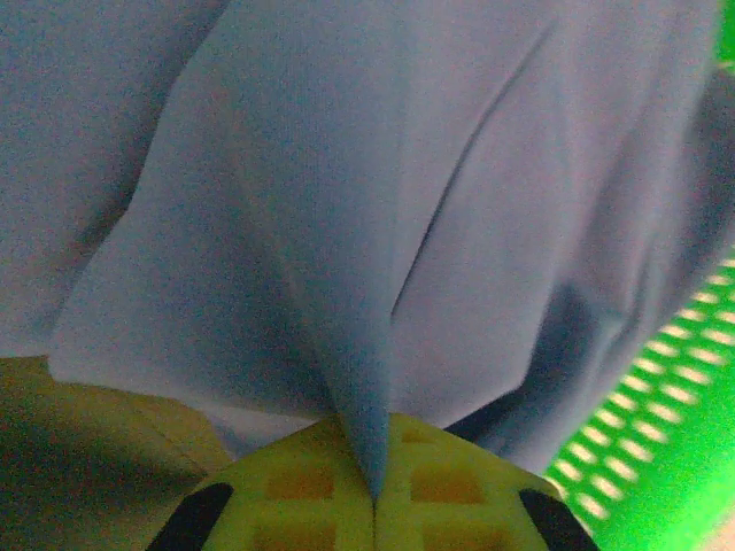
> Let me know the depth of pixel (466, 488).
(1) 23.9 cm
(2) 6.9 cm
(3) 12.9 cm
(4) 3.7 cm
2
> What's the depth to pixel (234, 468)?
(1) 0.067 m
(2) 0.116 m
1
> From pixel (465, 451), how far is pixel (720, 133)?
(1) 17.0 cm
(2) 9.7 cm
1
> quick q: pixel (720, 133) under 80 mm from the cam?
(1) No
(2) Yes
1
